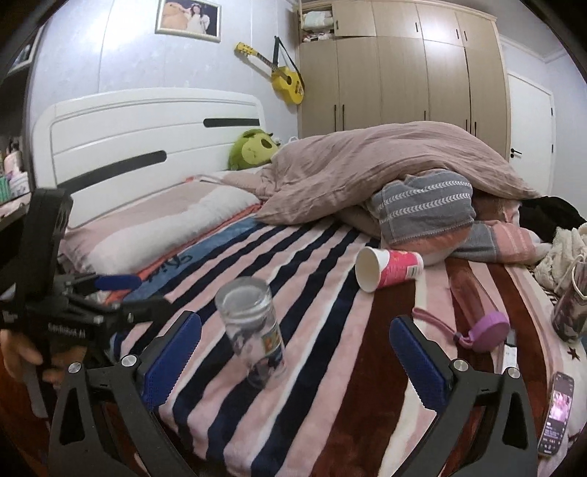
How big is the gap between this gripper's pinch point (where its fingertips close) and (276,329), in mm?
116

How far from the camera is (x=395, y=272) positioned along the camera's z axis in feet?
1.22

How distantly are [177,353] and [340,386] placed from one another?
0.749ft

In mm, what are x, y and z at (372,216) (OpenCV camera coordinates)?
(237, -98, 640)

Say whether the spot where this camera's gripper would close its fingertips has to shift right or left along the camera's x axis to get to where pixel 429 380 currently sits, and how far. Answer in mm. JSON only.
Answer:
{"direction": "right", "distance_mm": 51}

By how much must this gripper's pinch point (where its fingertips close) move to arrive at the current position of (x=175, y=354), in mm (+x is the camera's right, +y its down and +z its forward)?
(-52, 9, -49)

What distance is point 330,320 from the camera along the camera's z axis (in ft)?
1.14

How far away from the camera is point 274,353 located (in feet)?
0.77

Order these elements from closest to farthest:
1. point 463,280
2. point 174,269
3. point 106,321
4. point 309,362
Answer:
point 106,321 < point 309,362 < point 463,280 < point 174,269

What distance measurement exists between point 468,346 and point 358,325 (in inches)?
7.26

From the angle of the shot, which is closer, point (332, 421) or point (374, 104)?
point (332, 421)

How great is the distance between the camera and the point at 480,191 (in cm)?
54.5

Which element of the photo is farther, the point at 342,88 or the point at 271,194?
the point at 342,88

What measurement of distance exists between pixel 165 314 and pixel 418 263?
0.42 meters

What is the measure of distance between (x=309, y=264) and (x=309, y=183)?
0.32 metres

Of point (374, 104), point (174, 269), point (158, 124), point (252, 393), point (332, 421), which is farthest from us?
point (374, 104)

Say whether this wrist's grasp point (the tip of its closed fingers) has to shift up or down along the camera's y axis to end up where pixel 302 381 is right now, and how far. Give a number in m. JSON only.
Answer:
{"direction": "down", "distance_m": 0.132}

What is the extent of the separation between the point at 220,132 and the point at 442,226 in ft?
3.94

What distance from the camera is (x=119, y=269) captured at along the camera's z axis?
1.223ft

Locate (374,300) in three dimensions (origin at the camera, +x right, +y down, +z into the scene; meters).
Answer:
(0.143, 0.090, 0.372)

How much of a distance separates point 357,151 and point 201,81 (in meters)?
1.10

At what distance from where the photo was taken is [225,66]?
1.11 m

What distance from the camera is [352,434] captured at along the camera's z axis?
0.18 metres

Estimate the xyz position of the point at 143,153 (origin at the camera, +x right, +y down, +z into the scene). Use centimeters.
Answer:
(-63.9, -40.9, 75.2)

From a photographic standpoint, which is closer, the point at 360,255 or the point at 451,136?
the point at 360,255

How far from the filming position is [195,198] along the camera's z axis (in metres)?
0.74

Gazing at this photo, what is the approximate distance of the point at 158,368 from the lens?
2.60 inches
